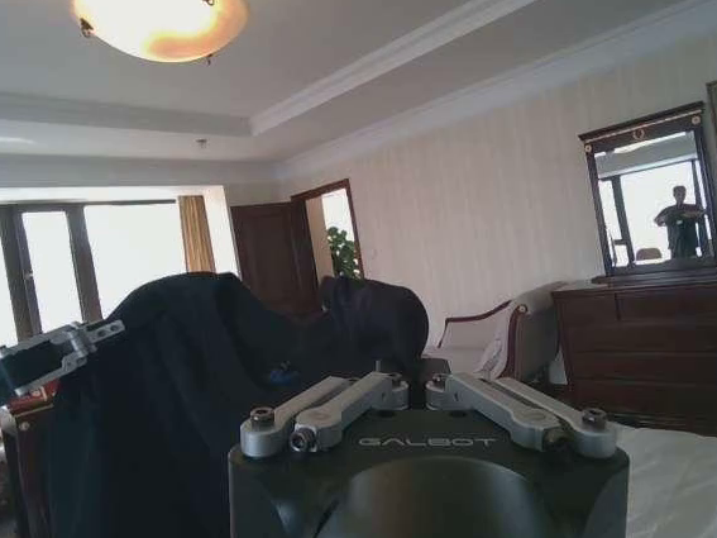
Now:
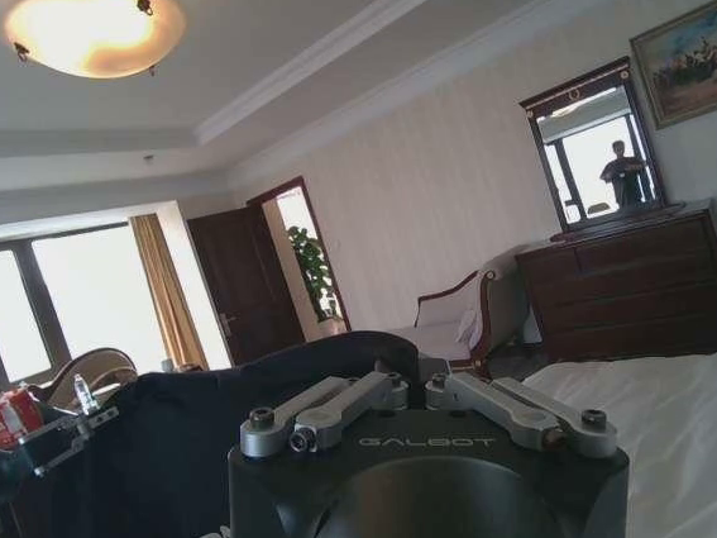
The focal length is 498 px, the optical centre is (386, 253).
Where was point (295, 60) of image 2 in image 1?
[356, 64]
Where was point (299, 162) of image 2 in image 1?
[347, 165]
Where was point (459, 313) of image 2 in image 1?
[485, 341]
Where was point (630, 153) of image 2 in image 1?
[691, 200]
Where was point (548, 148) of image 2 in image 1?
[603, 184]
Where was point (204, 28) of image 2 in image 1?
[269, 23]
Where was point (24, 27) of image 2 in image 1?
[90, 4]
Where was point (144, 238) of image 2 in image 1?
[188, 218]
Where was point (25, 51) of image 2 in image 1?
[90, 27]
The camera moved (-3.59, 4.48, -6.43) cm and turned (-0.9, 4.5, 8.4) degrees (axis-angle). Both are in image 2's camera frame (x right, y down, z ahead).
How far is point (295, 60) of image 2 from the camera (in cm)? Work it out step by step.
Same point in image 1: (356, 64)
Lens distortion: small
With the camera's turn undone = (356, 64) rotated by (0.9, -4.5, -8.4) degrees = (288, 62)
Disparity in x = 288 − 295 = -7 px, too small to triangulate
Estimated depth ≈ 333.9 cm
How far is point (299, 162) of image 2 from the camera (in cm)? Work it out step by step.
Same point in image 1: (347, 165)
Lens distortion: small
With the camera's turn undone = (347, 165) rotated by (0.9, -4.5, -8.4) degrees = (294, 166)
Disparity in x = 294 − 299 = -5 px, too small to triangulate
Estimated depth ≈ 489.6 cm
